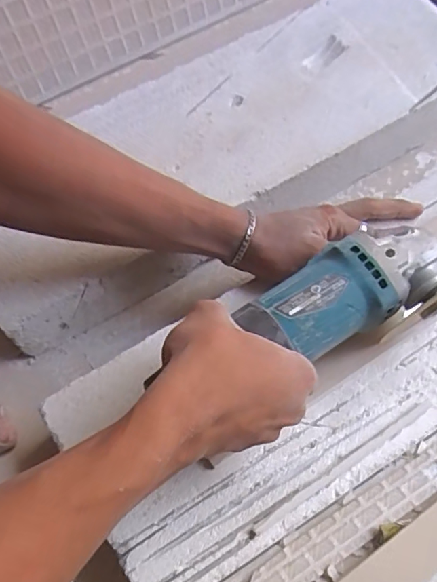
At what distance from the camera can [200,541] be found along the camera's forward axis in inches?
13.96

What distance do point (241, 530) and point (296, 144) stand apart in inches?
14.85

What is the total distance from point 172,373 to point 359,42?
19.12 inches

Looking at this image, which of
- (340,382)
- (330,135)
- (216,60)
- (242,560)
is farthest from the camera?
(216,60)

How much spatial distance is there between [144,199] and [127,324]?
6.71 inches

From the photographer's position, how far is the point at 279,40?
614mm

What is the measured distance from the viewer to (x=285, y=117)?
22.12 inches

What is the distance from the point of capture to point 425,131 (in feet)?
1.993

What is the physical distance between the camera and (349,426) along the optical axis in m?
0.397

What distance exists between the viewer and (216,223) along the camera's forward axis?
427mm

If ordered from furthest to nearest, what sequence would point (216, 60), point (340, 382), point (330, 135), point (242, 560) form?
point (216, 60), point (330, 135), point (340, 382), point (242, 560)

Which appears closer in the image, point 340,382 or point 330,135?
point 340,382

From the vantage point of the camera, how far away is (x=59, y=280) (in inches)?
18.65

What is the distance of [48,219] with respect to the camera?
1.272ft

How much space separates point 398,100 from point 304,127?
103mm

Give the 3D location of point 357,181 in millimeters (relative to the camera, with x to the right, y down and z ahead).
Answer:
(157, -115, 605)

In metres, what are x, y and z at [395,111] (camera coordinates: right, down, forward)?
(0.179, -0.172, 0.553)

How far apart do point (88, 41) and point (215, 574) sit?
0.622m

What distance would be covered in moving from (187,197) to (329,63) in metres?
0.289

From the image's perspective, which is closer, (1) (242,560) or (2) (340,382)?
(1) (242,560)

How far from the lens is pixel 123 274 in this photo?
0.490 metres

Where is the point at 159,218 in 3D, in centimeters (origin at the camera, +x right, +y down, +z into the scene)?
(-4.6, -5.0, 41.0)

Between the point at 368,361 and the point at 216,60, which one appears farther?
the point at 216,60
